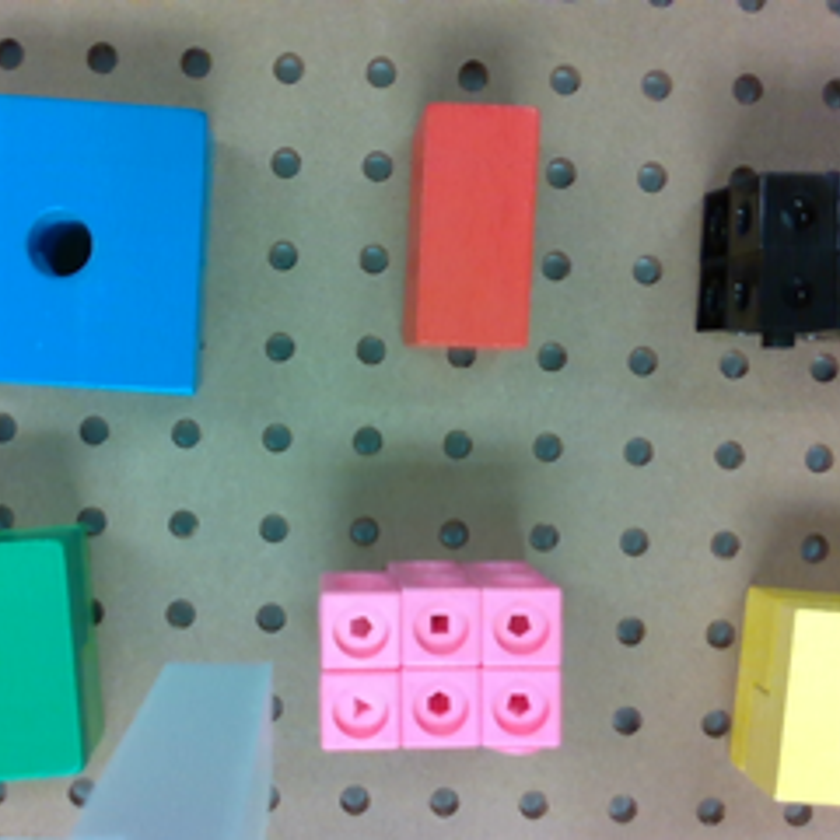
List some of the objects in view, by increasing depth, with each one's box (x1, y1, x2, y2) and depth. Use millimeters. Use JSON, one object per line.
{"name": "pink cube block", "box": [318, 570, 402, 672], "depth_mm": 262}
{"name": "black cube block", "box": [732, 172, 840, 256], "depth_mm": 262}
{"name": "pink cube block", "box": [388, 560, 483, 668], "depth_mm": 262}
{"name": "pink cube block", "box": [466, 560, 564, 668], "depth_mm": 264}
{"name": "pink cube block", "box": [318, 672, 399, 752], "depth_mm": 264}
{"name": "red block", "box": [402, 102, 539, 350], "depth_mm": 267}
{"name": "pink cube block", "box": [399, 668, 483, 749], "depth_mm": 269}
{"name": "pink cube block", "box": [480, 668, 560, 756], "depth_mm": 270}
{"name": "black cube block", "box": [696, 259, 728, 332], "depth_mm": 293}
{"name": "black cube block", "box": [700, 189, 732, 262], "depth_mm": 293}

